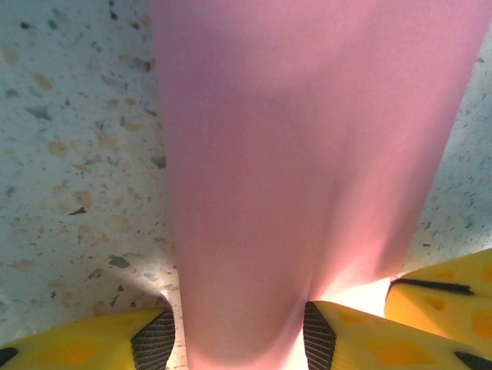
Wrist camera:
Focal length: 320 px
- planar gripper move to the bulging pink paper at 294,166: right: 1.4 cm / up: 4.6 cm
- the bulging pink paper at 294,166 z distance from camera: 7.4 cm
